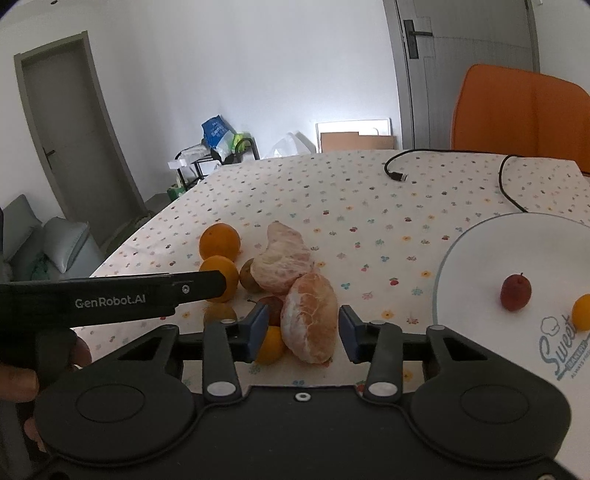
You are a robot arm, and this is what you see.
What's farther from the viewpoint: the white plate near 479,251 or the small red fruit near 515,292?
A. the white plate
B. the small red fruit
A
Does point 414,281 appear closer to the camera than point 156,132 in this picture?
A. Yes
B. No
A
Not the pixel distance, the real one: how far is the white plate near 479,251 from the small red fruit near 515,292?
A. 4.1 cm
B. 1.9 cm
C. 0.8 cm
A
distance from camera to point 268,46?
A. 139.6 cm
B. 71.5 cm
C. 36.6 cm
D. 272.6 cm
A
